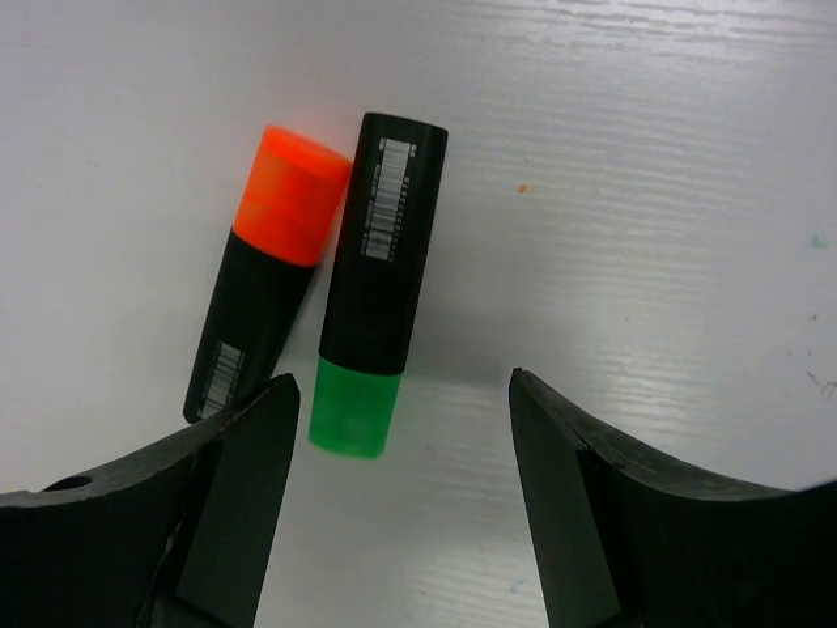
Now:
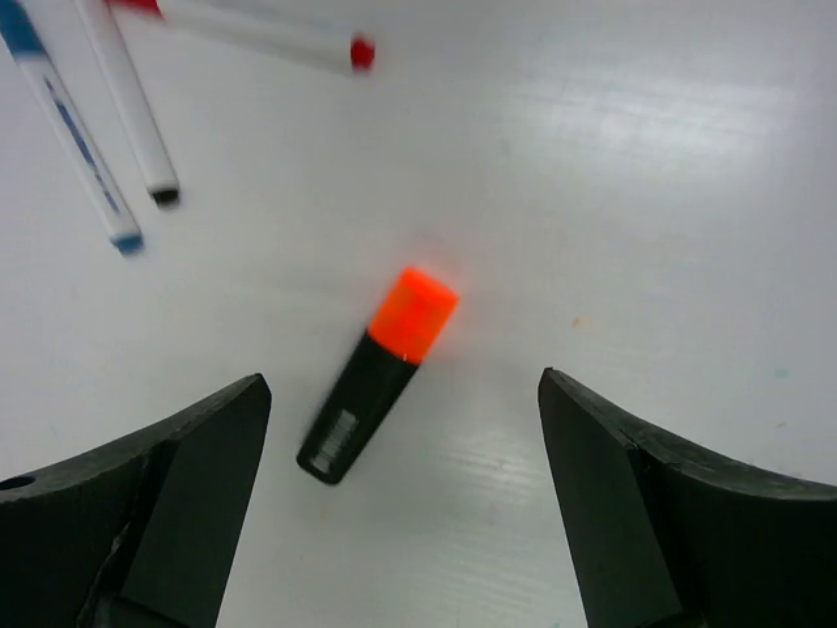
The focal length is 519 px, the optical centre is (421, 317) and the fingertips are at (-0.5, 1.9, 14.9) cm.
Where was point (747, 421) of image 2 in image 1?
[765, 316]
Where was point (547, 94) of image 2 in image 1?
out of view
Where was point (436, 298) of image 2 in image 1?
[320, 170]
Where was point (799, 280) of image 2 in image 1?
out of view
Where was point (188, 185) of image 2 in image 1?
out of view
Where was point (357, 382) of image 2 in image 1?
[235, 306]
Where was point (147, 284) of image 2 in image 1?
out of view
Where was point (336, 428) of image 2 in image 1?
[219, 367]
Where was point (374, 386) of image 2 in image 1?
[258, 308]
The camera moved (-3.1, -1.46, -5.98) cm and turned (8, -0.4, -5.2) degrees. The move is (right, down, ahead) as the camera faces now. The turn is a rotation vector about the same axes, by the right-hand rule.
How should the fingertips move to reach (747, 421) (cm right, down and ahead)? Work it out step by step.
Same point in image 1: (765, 316)
Lens distortion: small
Without the rotation = (765, 316) rotated by (-8, 0.4, 5.2) degrees = (770, 421)
Disparity in x = 770 - 747 = 23 px
Pixels from centre = 770 - 421 = 349 px
Depth = (focal length * move right - pixels from centre * move ahead) / disparity = (519 * (-3.1) - 349 * (-5.98)) / 23 = (-1608.9 - (-2087.02)) / 23 = 478.12 / 23 = 20.8 cm
Right of the camera ~ 13.2 cm
Down from the camera ~ 4.3 cm
From the fingertips = (right, down, depth) - fingertips = (13.2, 4.3, 20.8) - (-0.5, 1.9, 14.9) = (13.7, 2.4, 5.9) cm
If I closed now, would that point be between the fingertips? no
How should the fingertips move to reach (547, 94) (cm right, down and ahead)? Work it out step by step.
Same point in image 1: out of view, so can't triangulate
Depth by eye ~ 20.2 cm
Right of the camera ~ 5.0 cm
Down from the camera ~ -8.8 cm
From the fingertips = (right, down, depth) - fingertips = (5.0, -8.8, 20.2) - (-0.5, 1.9, 14.9) = (5.5, -10.7, 5.3) cm
If I closed now, would that point be between the fingertips? no
